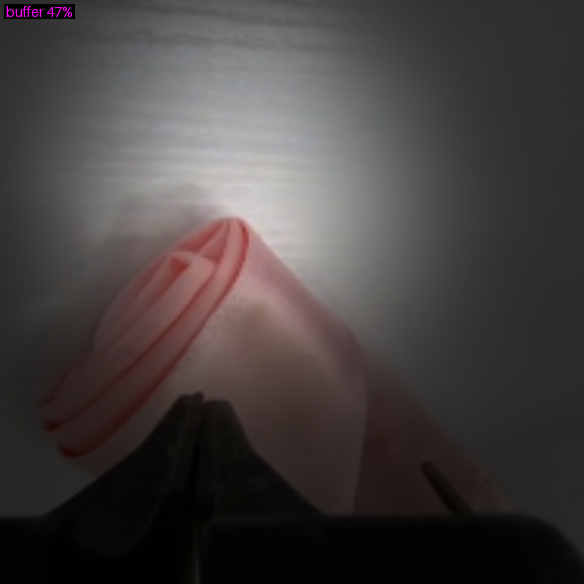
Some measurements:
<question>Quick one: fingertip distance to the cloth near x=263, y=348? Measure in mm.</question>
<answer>34 mm</answer>
